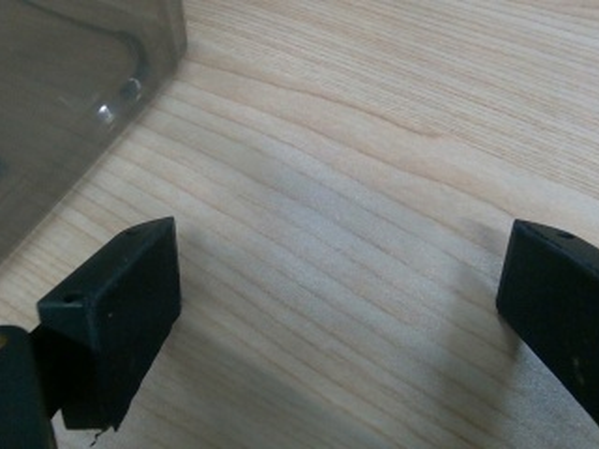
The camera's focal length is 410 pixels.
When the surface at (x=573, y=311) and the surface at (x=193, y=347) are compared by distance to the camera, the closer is the surface at (x=573, y=311).
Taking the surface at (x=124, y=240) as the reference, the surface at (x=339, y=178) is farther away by four centimetres.
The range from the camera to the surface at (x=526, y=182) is twelve centimetres.
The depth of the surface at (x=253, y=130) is thirteen centimetres.
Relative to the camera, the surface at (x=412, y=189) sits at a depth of twelve centimetres.
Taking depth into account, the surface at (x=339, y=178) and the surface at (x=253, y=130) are three centimetres apart.
